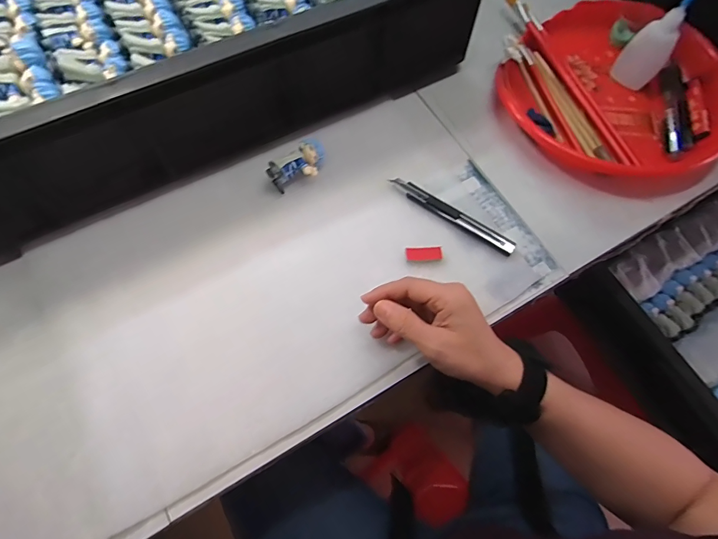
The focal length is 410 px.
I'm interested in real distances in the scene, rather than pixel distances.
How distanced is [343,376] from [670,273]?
1.766 feet

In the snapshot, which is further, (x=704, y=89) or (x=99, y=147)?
(x=704, y=89)

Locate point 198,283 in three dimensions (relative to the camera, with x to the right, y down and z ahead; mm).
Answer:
(-150, 13, 382)

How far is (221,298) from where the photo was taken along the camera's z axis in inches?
14.83

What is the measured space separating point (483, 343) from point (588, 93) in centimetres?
34.0

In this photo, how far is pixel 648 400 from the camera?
22.41 inches

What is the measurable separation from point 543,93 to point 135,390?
1.663 feet

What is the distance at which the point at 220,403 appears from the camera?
341 millimetres

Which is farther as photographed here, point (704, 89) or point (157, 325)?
point (704, 89)

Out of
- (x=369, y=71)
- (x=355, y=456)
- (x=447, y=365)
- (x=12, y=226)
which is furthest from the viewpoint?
(x=355, y=456)

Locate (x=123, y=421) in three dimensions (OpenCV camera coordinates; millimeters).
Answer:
(-192, 124, 333)

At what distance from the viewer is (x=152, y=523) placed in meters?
0.31

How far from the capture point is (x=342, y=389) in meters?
0.35

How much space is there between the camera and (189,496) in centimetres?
31.6

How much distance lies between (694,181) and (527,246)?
0.669 feet

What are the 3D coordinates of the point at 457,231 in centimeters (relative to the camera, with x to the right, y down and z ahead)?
(9.6, -3.7, 39.8)

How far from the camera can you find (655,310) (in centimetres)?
57.5

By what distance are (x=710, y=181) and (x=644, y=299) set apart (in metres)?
0.19

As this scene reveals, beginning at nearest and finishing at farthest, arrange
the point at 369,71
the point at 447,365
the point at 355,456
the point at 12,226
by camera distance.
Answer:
1. the point at 447,365
2. the point at 12,226
3. the point at 369,71
4. the point at 355,456

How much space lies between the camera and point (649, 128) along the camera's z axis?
1.475 ft

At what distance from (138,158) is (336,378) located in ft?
0.93

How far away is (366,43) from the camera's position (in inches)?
16.81

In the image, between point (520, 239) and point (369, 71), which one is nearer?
point (520, 239)
